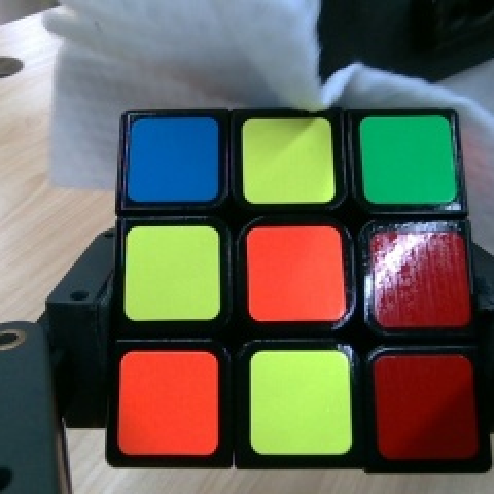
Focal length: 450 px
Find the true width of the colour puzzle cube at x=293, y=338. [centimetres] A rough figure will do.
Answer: about 6 cm
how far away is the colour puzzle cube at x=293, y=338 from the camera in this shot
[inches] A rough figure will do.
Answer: about 3 in
